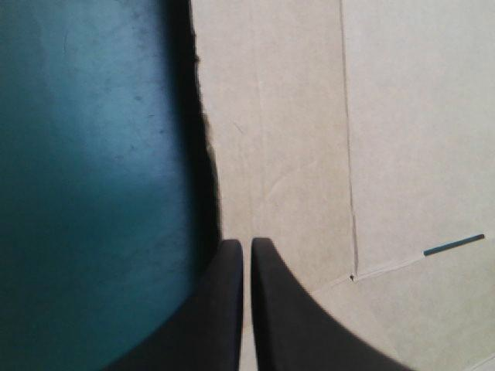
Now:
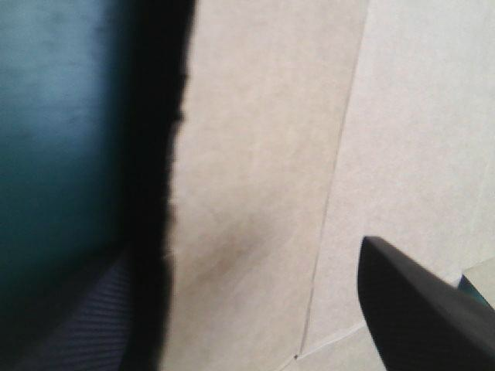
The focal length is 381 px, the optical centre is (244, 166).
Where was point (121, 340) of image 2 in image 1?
on the gripper
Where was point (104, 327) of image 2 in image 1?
on the gripper
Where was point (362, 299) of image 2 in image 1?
on the gripper
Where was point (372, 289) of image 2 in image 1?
on the gripper
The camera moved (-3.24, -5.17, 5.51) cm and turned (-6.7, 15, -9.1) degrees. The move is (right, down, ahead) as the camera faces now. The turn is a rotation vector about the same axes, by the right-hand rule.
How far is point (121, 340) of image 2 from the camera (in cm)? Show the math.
In image 1: it moves with the camera, so can't triangulate
Depth by eye ≈ 10.6 cm
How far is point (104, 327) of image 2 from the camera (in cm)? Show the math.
In image 1: it moves with the camera, so can't triangulate
Depth by eye ≈ 9.5 cm
